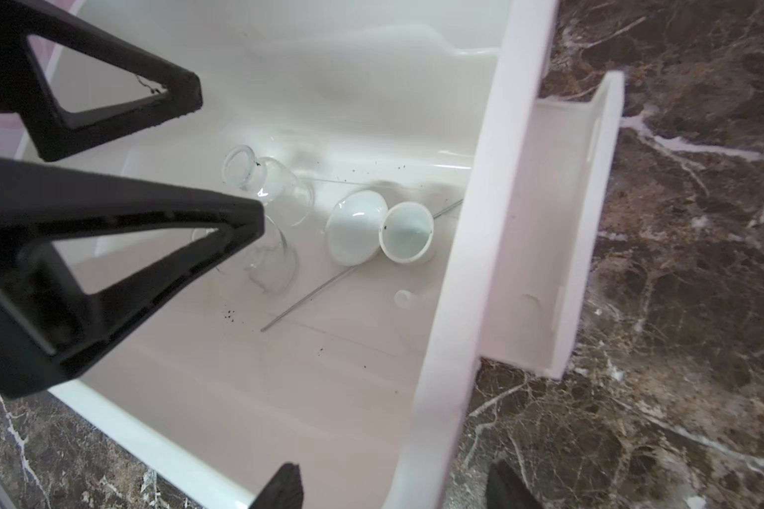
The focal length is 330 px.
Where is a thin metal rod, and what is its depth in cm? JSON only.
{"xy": [272, 321], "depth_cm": 32.5}
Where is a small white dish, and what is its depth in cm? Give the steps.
Location: (359, 213)
Endpoints: (346, 265), (363, 190)
Size in pixels = √((363 - 346)² + (265 - 190)²) = 77 px
Physical size ≈ 6.6 cm
Distance from the camera = focal length · physical size / size in pixels = 330 · 6.6 / 77 = 28.3 cm
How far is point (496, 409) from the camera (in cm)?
24.2
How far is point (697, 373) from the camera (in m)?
0.20
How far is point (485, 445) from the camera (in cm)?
24.1
